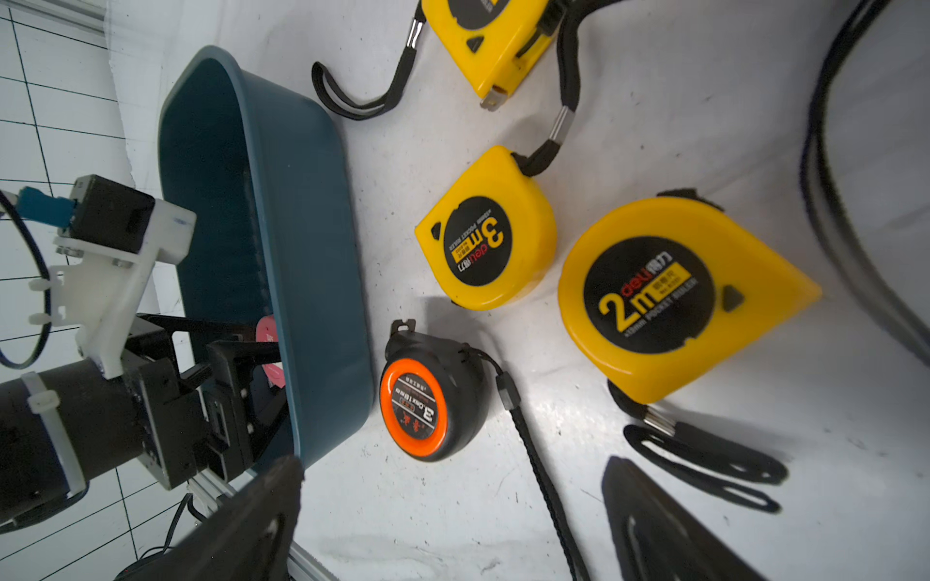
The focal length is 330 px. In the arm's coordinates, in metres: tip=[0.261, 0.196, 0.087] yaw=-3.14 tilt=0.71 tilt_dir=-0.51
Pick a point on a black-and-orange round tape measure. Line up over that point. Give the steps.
Black-and-orange round tape measure: pixel (427, 401)
Where the gripper would land: (548, 386)
Gap right in the picture ~ -0.044 m
Gap up in the picture ~ -0.006 m
Picture right, in the arm's axes = (cos(yaw), sin(yaw)) = (cos(-3.14), sin(-3.14)) = (-1.000, -0.002)
Picture up, in the arm's axes = (-sin(yaw), cos(yaw)) = (0.002, -1.000)
Move = gap right * picture right + gap up * picture up = -0.044 * (-1.000, -0.002) + (-0.006) * (0.002, -1.000) = (0.044, 0.006) m
Target = tip + move = (0.261, 0.196) + (0.044, 0.006) = (0.305, 0.202) m
Length of the move = sqrt(0.044**2 + 0.006**2) = 0.044 m
Lined up to begin with (within 0.02 m)? 0.044 >= 0.02, so no
